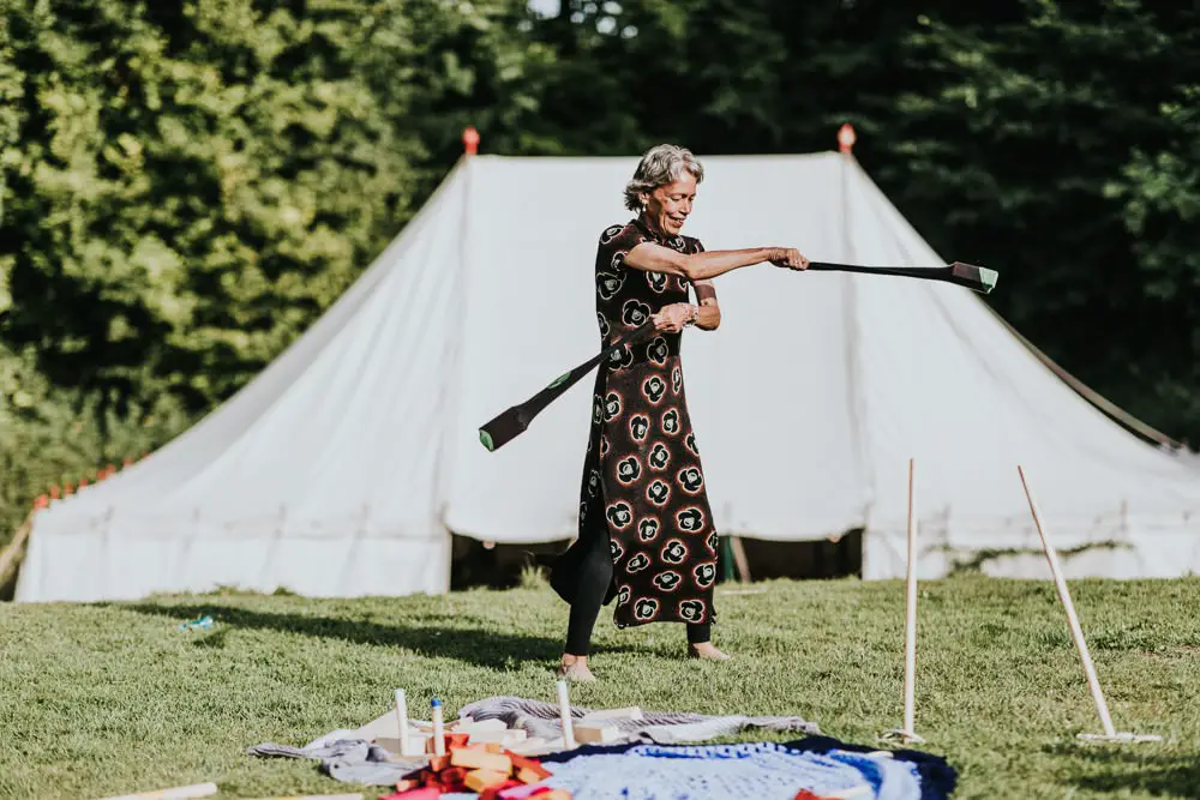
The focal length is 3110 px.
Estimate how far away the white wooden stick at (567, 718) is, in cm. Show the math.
Edges: (560, 679), (570, 749)
Physical size ~ 15.3 cm
Apparent size = sqrt((570 - 560)**2 + (749 - 679)**2) = 71 px
Distance = focal length * physical size / apparent size = 3110 * 15.3 / 71 = 670.2 cm
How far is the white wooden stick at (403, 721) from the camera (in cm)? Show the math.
Edges: (398, 687), (406, 755)
Physical size ~ 14.7 cm
Apparent size = sqrt((406 - 398)**2 + (755 - 687)**2) = 68 px
Distance = focal length * physical size / apparent size = 3110 * 14.7 / 68 = 672.3 cm
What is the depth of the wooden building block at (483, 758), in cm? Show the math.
Edges: (447, 754), (511, 762)
Physical size ~ 12.7 cm
Apparent size = sqrt((511 - 447)**2 + (762 - 754)**2) = 64 px
Distance = focal length * physical size / apparent size = 3110 * 12.7 / 64 = 617.1 cm
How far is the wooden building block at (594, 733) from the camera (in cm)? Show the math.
Edges: (573, 733), (621, 735)
Physical size ~ 10.6 cm
Apparent size = sqrt((621 - 573)**2 + (735 - 733)**2) = 48 px
Distance = focal length * physical size / apparent size = 3110 * 10.6 / 48 = 686.8 cm
